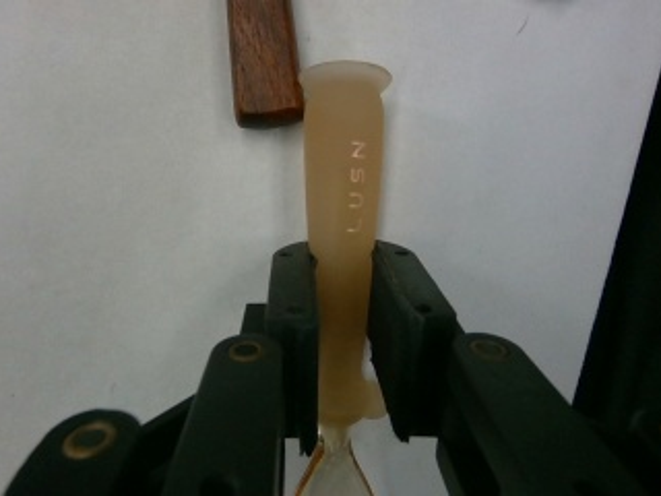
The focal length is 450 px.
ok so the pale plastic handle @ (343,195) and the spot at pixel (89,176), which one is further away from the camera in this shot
It would be the spot at pixel (89,176).
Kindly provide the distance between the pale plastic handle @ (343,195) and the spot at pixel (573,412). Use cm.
It's about 5.0 cm.
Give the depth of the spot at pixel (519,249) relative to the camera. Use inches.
It's 4.5 in away.
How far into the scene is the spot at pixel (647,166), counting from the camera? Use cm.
Around 11.9 cm.
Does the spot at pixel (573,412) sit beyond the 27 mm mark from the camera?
Yes.
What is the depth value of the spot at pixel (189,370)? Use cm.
I'd say 10.8 cm.
